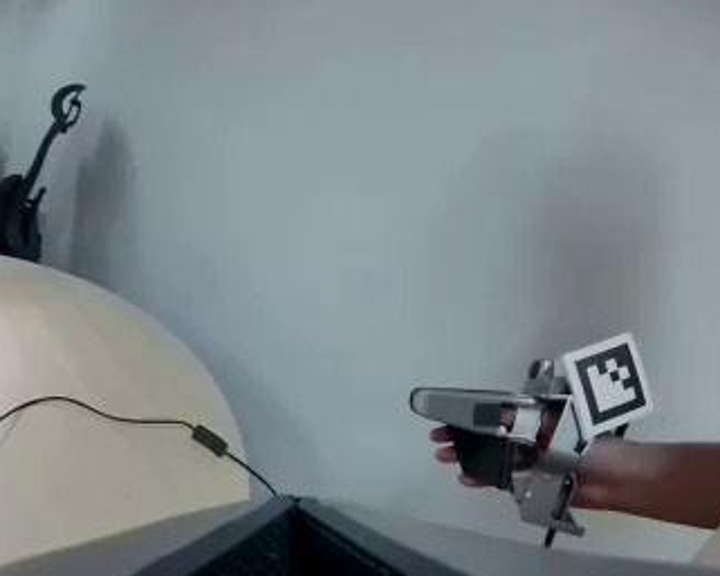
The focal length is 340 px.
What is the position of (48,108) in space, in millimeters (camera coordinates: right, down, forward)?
(-1846, -1222, 1476)

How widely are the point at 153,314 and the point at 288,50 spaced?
1.015m

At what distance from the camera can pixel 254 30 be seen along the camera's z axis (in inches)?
37.23

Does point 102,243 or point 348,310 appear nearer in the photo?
point 348,310

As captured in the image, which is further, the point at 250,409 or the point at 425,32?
the point at 250,409

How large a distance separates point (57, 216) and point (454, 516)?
2.242 m

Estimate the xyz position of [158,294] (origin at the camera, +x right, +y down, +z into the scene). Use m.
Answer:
(-0.737, 0.009, 1.108)

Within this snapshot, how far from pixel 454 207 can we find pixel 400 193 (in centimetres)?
12.9

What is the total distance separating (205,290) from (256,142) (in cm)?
49.1

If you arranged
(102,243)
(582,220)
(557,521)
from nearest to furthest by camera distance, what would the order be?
(557,521) < (582,220) < (102,243)

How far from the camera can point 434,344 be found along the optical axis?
2.576 ft

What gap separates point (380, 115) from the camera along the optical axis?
2.711ft

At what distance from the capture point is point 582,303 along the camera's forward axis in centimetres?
67.2

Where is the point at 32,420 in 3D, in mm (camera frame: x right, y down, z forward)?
(-434, 168, 300)

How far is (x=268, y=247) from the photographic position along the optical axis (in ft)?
3.076

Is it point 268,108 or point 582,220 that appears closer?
point 582,220

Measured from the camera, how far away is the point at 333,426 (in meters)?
0.873

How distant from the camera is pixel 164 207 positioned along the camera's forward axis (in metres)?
1.086

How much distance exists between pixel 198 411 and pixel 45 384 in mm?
257

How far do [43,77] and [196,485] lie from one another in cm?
280.9

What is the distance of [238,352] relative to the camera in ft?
3.213

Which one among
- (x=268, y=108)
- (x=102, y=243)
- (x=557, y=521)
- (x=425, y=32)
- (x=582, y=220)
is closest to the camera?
(x=557, y=521)

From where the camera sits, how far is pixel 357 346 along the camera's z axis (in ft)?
2.789
